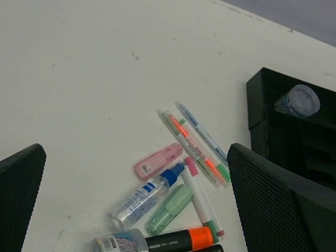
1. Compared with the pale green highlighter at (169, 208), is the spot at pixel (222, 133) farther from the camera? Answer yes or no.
Yes.
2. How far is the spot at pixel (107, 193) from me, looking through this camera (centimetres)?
41.6 centimetres.
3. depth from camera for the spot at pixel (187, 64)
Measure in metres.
0.570 metres.
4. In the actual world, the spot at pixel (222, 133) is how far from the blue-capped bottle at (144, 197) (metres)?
0.195 metres.
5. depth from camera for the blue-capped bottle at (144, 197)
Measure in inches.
15.9 inches.
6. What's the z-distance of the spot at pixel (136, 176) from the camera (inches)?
17.4 inches.
